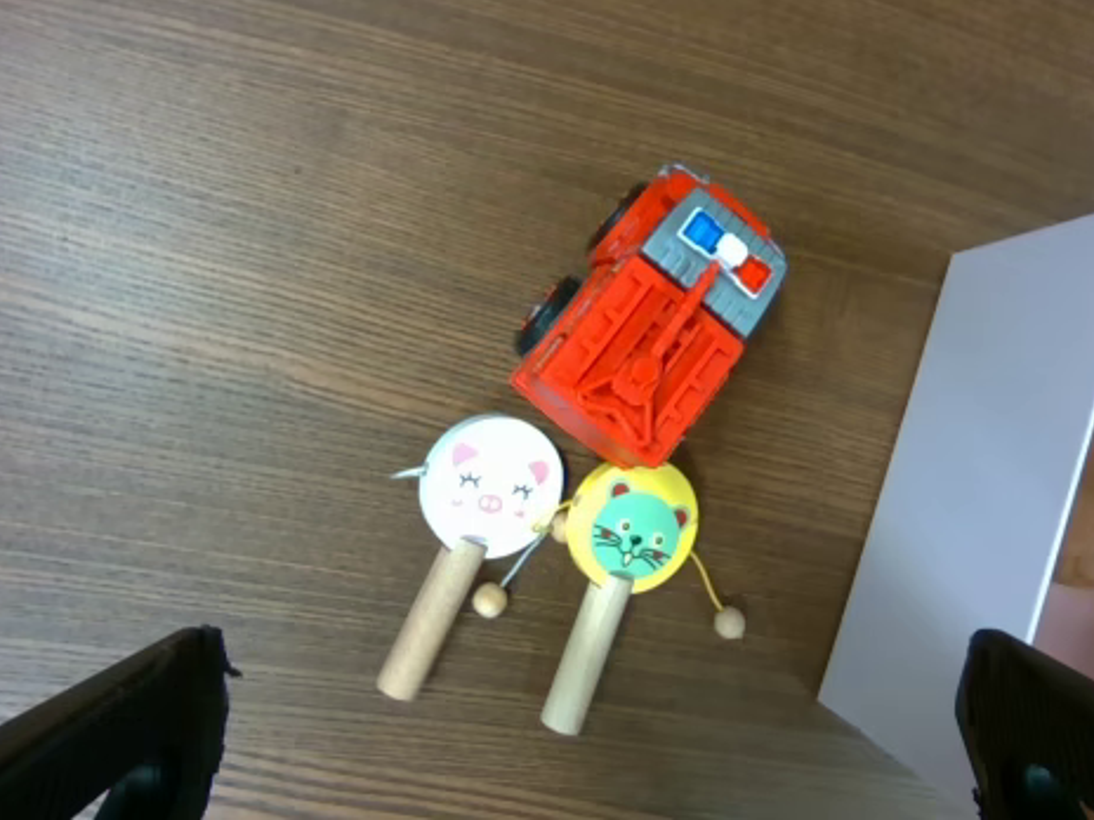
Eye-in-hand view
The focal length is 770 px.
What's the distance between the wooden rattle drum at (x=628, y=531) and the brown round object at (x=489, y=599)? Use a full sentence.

The straight-line distance between the wooden rattle drum at (x=628, y=531) and the brown round object at (x=489, y=599) is 0.054 m.

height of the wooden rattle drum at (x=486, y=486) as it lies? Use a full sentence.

The wooden rattle drum at (x=486, y=486) rises 0.021 m from the table.

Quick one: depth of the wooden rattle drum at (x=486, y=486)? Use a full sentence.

The distance from the camera to the wooden rattle drum at (x=486, y=486) is 0.258 m.

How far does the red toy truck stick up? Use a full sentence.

In this pose, the height of the red toy truck is 0.073 m.

